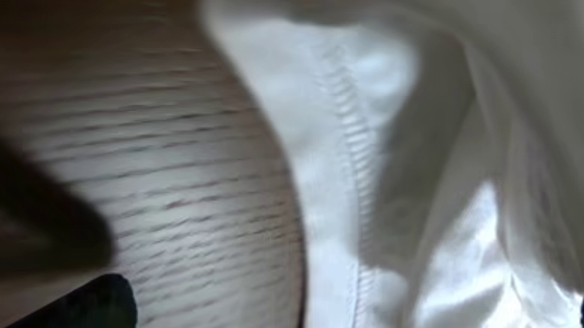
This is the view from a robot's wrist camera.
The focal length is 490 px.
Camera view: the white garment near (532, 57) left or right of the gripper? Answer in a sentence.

To line up with the white garment near (532, 57), the gripper must shift right.

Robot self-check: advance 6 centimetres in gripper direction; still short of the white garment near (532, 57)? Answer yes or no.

No

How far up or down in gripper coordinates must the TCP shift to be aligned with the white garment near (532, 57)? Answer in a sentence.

The gripper's vertical error to the white garment near (532, 57), expressed in its own frame, is 3.7 centimetres up.

